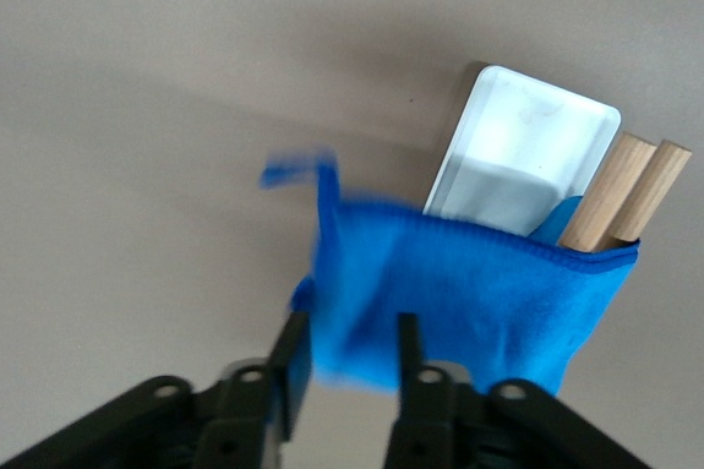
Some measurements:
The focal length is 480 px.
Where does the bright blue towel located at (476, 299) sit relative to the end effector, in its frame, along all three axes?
Go 0.049 metres to the right, 0.010 metres up and 0.033 metres forward.
